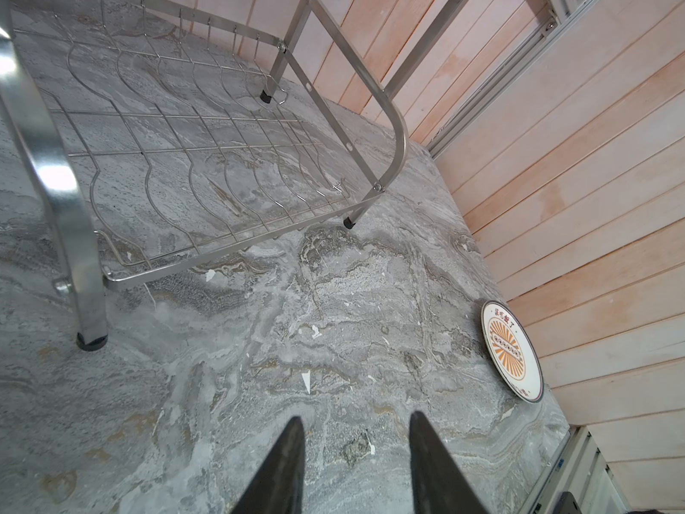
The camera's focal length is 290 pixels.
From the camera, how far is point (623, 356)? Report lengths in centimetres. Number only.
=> 51.8
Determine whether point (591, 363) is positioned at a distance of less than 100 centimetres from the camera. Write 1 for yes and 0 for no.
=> 1
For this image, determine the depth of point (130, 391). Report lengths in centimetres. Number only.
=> 20.3
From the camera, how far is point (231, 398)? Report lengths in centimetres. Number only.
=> 23.5
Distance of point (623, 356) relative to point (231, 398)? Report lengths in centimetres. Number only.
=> 69.4
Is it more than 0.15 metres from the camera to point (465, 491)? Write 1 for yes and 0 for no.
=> 0
